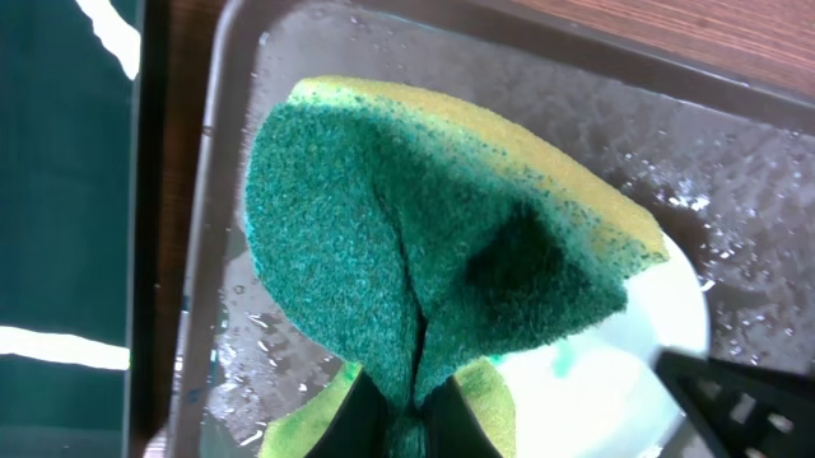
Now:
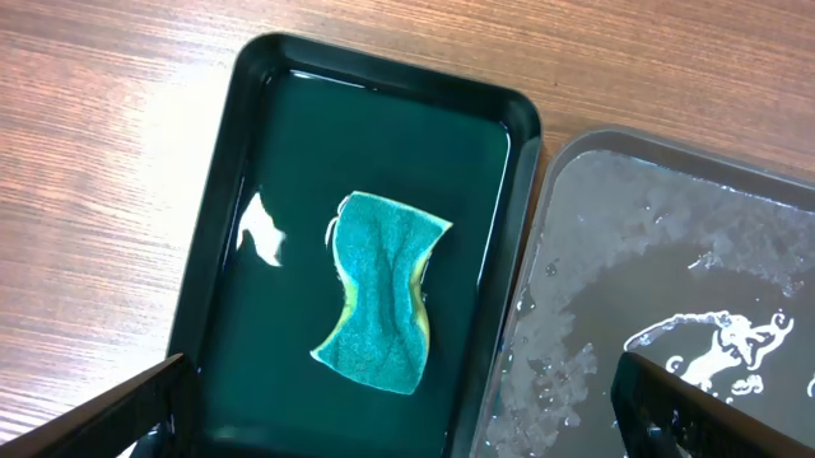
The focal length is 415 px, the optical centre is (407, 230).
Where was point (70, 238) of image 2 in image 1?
out of view
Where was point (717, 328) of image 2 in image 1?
hidden
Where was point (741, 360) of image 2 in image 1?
hidden
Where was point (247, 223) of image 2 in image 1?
out of view
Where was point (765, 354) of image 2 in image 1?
hidden
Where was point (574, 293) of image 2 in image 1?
hidden
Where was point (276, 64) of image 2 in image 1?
out of view
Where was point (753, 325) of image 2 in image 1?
hidden
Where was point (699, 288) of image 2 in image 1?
hidden
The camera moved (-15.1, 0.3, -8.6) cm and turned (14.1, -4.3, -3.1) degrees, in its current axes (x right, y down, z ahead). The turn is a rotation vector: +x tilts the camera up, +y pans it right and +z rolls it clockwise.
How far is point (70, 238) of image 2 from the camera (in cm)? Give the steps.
In image 1: out of view, so can't triangulate
Depth ~ 27.2 cm
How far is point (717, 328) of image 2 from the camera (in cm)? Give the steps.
In image 1: hidden, so can't triangulate
Depth ~ 29.3 cm
